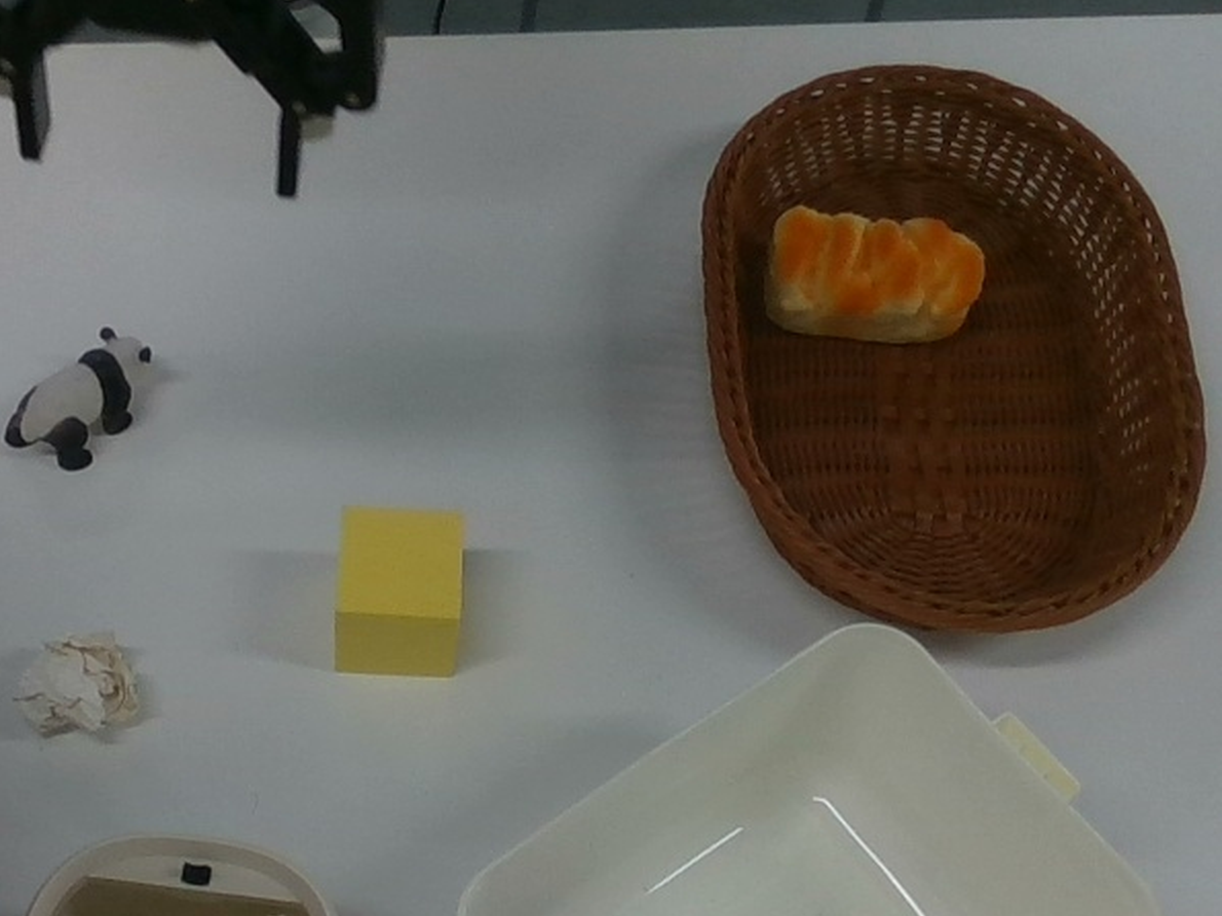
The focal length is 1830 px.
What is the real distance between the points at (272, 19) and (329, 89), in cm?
2.9
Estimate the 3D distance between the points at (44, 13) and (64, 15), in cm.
0.7
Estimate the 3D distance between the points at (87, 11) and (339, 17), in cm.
8.2
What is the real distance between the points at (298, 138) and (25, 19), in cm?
10.0
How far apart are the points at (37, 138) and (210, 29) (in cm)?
9.6
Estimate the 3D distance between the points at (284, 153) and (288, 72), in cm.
3.5
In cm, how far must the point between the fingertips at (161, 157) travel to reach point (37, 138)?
4.4
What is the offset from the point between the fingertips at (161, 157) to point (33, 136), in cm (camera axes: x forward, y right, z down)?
-1.5, -4.3, -0.3
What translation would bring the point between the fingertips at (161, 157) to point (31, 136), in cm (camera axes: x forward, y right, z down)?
-1.5, -4.4, -0.3
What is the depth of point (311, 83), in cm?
61.8
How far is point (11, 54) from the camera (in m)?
0.617
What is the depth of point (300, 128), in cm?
63.6
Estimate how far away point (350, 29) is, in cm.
59.2
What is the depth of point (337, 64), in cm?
60.4
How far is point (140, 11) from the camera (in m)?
0.597
